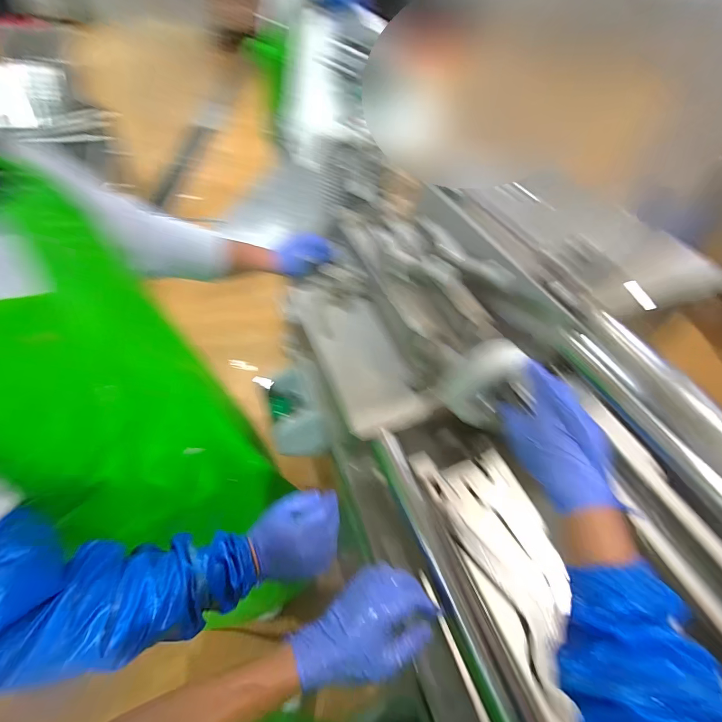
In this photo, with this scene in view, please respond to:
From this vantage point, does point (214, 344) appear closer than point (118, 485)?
No

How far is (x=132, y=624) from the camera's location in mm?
376

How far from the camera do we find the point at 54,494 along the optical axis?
0.379 m

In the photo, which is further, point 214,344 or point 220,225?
point 214,344

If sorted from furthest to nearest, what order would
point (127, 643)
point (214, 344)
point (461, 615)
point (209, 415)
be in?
point (214, 344) > point (209, 415) > point (461, 615) > point (127, 643)

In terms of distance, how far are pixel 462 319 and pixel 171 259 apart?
53.3 cm

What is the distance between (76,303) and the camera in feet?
1.296

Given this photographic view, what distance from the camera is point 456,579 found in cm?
45.3

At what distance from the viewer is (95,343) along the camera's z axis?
40.5 cm

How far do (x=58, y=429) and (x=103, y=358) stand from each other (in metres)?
0.086

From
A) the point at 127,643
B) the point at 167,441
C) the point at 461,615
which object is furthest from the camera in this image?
the point at 167,441

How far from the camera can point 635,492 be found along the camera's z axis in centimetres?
59.6

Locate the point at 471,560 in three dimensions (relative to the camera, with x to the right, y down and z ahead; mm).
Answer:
(163, 295, 538)

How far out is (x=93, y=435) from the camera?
1.330ft

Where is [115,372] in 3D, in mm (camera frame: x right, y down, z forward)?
(-288, 13, 427)

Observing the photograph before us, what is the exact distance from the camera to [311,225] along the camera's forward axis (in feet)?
5.930

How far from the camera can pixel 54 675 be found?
1.081ft

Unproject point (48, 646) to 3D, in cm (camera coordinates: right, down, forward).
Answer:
(-28.4, 26.0, 33.1)

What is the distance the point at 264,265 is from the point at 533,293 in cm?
52.6

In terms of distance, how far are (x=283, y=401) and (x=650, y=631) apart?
658 mm

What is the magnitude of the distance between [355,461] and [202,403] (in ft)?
0.870

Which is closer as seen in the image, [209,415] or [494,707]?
[494,707]

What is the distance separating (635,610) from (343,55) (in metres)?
2.143
